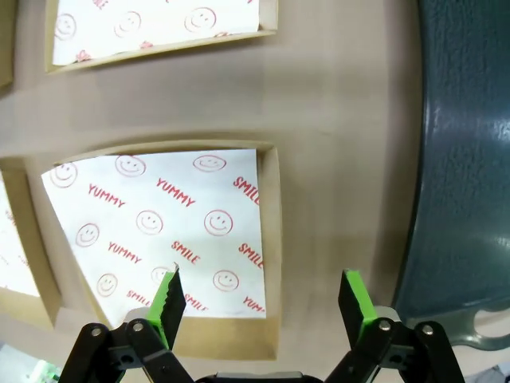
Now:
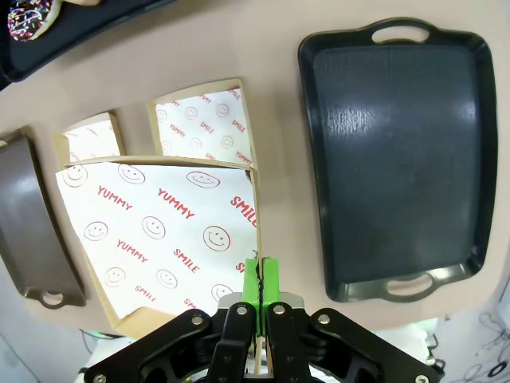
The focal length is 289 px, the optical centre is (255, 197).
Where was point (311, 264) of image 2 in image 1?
hidden
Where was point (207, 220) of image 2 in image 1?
moved
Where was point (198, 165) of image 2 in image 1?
moved
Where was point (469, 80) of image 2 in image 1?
out of view
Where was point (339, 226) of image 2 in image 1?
[436, 190]
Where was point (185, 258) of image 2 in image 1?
moved
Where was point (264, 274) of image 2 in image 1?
moved
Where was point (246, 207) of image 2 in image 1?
moved
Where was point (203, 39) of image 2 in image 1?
out of view
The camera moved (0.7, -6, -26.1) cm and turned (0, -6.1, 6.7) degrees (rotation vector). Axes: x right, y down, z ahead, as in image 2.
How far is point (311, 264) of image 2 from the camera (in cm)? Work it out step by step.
Same point in image 1: hidden, so can't triangulate
Estimated depth ≈ 44.2 cm
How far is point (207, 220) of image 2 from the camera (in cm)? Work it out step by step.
Same point in image 1: it moved, so can't triangulate
Estimated depth ≈ 15.6 cm
